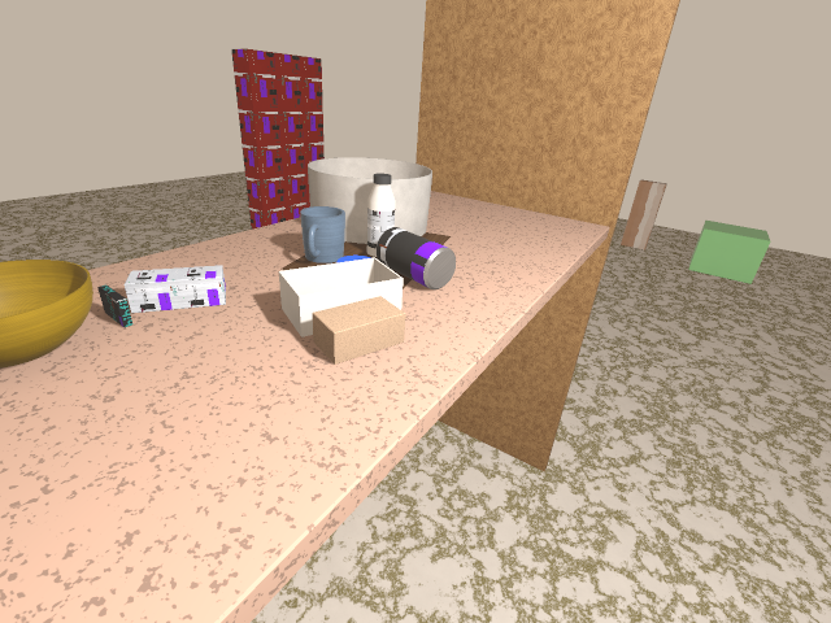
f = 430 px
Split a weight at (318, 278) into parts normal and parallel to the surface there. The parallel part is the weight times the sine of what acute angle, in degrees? Roughly 90°.
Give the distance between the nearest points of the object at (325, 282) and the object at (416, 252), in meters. Roughly 0.053 meters.
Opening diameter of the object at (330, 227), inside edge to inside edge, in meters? Roughly 0.063 meters.
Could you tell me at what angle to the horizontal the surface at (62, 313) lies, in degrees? Roughly 82°.
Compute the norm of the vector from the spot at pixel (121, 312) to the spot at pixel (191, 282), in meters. Roughly 0.081 meters.
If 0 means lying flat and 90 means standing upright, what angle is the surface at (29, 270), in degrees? Roughly 84°.
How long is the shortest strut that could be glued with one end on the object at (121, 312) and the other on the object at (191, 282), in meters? Roughly 0.011 meters.
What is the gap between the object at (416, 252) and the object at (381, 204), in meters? Roughly 0.033 meters.
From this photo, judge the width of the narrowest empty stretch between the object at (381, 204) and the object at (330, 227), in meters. Roughly 0.041 meters.
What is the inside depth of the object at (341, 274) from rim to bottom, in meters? Roughly 0.051 meters.
